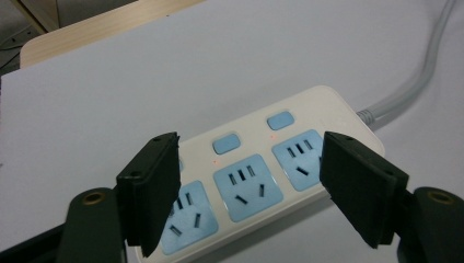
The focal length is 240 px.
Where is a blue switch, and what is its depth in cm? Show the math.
Position in the image: (227, 144)
Opposite edges: (213, 149), (237, 138)
Span in the image = sqrt((237 - 213)**2 + (149 - 138)**2) = 26 px
Actual span ~ 1.8 cm
Distance = focal length * actual span / span in the image = 240 * 1.8 / 26 = 16.6 cm
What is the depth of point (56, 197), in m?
0.187
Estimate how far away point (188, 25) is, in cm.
28.4
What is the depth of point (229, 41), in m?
0.263
